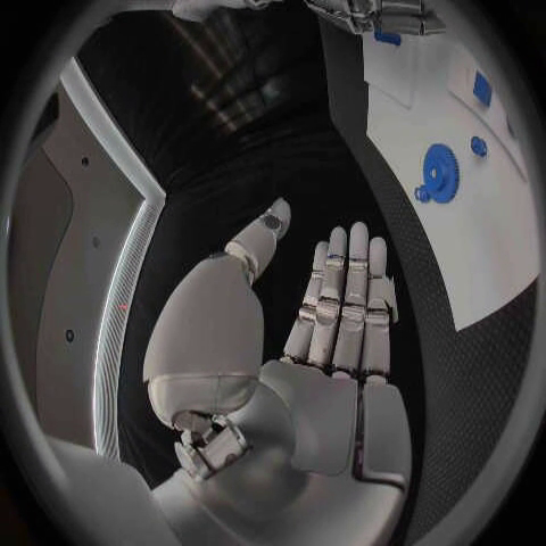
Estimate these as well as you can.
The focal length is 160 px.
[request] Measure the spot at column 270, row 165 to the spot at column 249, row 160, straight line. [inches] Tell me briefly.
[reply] Close to 8.5in.
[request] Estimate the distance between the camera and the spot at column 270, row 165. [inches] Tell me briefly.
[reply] 37.9in, roughly.
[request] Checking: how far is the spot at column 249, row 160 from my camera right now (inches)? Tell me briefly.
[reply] I'd estimate 41.9in.
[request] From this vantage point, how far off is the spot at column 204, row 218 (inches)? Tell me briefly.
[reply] Estimated at 39.4in.
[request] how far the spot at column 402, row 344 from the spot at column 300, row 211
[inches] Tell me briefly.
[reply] roughly 25.3in
